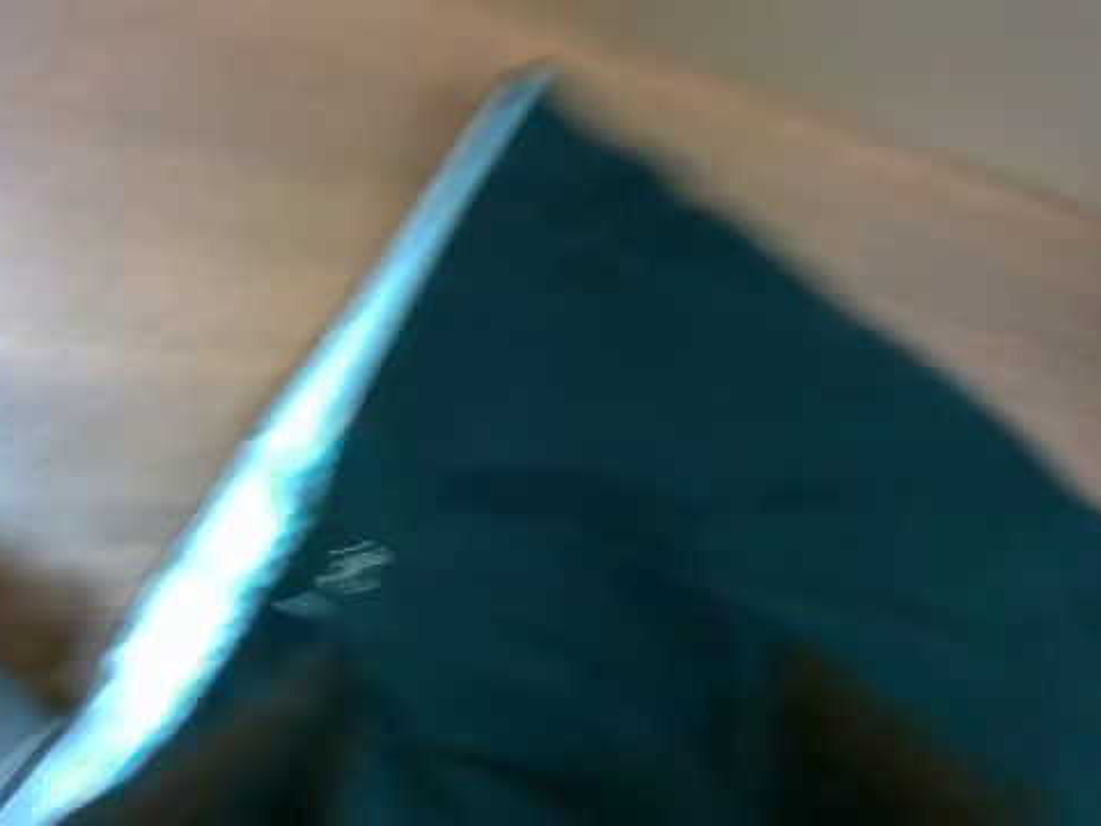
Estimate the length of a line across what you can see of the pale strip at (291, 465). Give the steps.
Physical size ≈ 2.9 cm
Edge pixels: (250, 439), (323, 486)
Apparent size = sqrt((323 - 250)^2 + (486 - 439)^2) = 87 px
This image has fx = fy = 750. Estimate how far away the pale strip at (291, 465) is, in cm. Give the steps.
Distance = focal length * physical size / apparent size = 750 * 2.9 / 87 = 25.0 cm
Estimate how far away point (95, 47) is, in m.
0.26
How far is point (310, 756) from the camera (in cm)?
8.2
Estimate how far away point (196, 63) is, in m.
0.27
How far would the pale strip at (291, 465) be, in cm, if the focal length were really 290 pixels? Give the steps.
Distance = focal length * physical size / apparent size = 290 * 2.9 / 87 = 9.7 cm
